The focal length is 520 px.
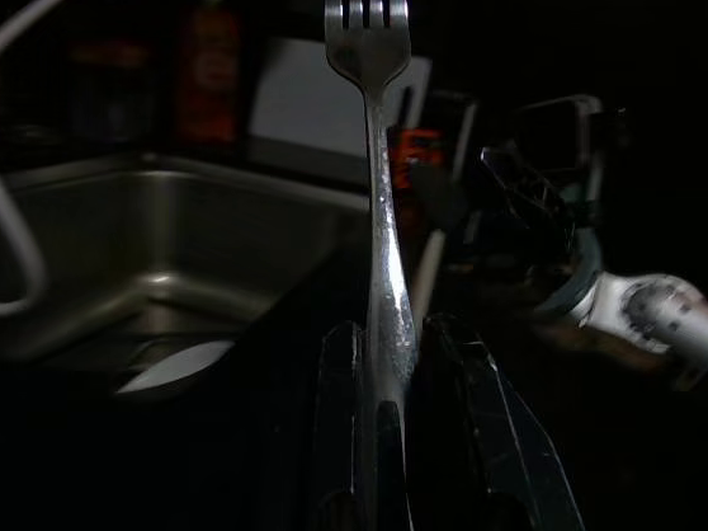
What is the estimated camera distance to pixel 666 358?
299 mm

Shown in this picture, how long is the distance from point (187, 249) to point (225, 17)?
0.364 metres

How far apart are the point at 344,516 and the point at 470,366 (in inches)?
1.20

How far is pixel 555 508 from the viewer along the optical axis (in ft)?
0.202

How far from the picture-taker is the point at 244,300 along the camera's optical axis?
0.773m

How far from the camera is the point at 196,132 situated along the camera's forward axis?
82.5cm

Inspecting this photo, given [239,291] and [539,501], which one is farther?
[239,291]

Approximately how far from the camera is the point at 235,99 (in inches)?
33.56

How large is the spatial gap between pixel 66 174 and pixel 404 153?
0.431 m

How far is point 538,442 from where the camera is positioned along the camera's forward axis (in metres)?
0.069

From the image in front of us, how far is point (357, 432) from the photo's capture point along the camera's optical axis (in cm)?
7.2

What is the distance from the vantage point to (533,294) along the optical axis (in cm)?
32.8

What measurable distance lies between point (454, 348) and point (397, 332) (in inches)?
0.64

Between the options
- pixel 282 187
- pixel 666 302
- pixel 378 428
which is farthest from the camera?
pixel 282 187

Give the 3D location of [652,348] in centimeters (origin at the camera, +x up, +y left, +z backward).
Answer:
(-4.9, -17.6, -30.1)

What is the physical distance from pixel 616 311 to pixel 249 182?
58.7cm

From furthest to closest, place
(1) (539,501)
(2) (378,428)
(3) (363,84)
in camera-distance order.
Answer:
(3) (363,84)
(2) (378,428)
(1) (539,501)

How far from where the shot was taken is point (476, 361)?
0.266 feet

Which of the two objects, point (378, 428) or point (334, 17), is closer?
point (378, 428)

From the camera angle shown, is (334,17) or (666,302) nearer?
(334,17)

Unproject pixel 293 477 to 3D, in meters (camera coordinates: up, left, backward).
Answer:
(-0.027, 0.008, -0.066)

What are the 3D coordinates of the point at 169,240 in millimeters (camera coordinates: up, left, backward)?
(38, 280, -779)

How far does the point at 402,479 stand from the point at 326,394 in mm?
17
